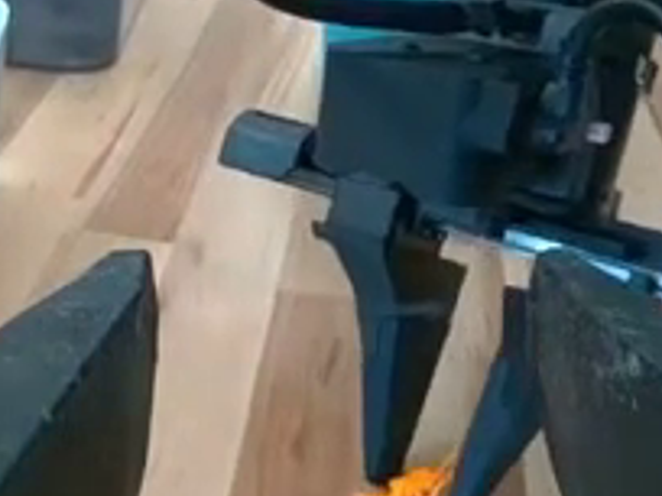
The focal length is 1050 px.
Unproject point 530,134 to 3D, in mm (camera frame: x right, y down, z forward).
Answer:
(48, -28, 257)

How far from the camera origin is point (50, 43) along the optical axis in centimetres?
53.3

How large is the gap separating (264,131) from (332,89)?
0.072 m

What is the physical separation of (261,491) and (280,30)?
0.361m

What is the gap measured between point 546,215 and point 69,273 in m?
0.190

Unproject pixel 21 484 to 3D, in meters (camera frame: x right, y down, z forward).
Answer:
(-0.019, 0.014, 0.064)

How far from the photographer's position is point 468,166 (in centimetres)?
25.5

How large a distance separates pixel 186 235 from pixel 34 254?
0.205 feet

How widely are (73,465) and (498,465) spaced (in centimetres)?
25.4

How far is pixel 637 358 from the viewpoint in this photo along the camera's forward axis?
0.084m

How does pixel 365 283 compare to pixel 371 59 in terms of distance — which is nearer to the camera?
pixel 371 59

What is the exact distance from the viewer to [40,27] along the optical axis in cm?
52.6

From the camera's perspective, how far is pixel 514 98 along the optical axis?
24.2 centimetres

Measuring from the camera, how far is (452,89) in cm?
24.8

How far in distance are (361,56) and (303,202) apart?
20.4cm

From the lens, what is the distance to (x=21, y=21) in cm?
52.3

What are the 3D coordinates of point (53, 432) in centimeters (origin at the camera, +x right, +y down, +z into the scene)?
(-1.8, 1.2, 7.0)

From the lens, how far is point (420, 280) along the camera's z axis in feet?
1.086

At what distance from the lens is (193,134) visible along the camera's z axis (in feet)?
1.648
